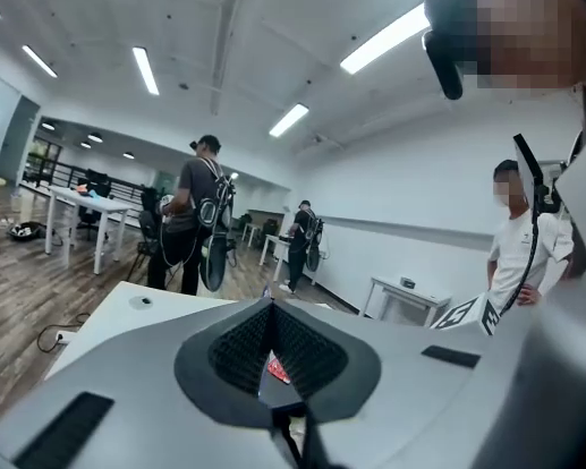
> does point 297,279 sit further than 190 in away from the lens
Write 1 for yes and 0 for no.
0
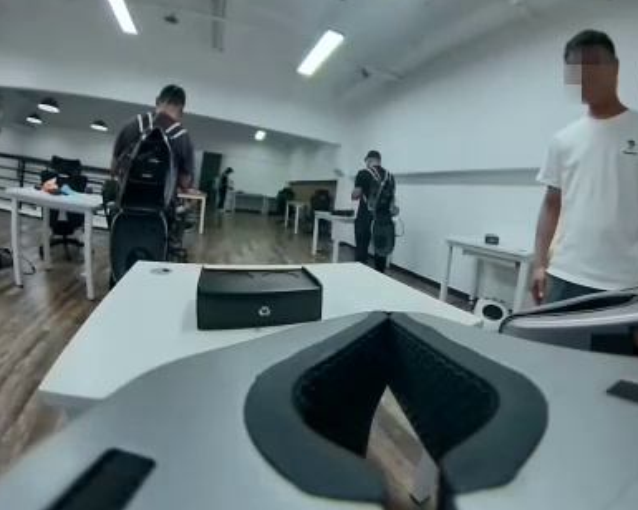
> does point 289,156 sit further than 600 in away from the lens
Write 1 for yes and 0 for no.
0
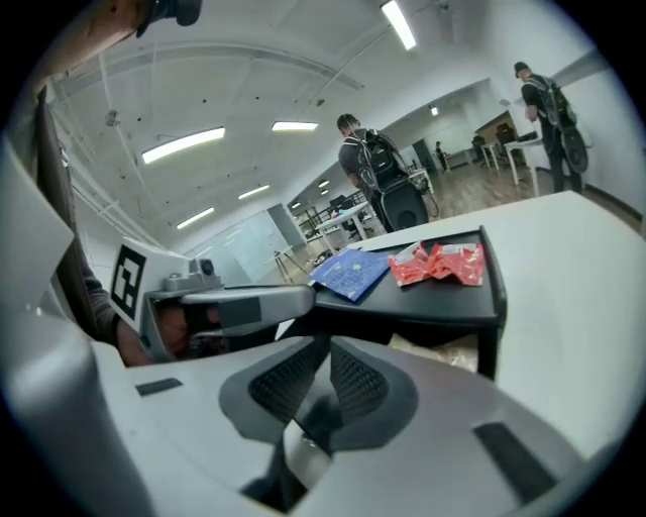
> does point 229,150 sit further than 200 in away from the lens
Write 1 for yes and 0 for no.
0
